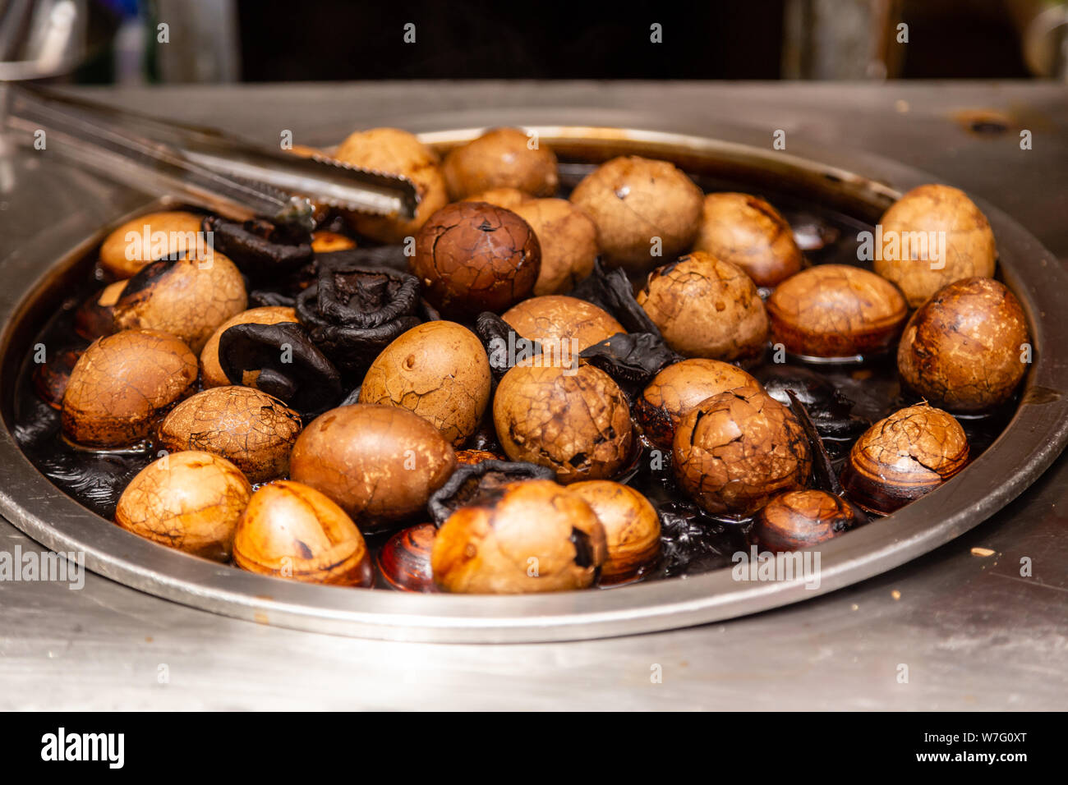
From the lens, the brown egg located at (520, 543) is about 0.44 m away.
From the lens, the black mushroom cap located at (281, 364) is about 0.53 m away.
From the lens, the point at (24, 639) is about 0.44 m away.
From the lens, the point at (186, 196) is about 0.63 m away.
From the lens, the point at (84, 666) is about 0.43 m away.
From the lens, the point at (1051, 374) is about 0.53 m away.
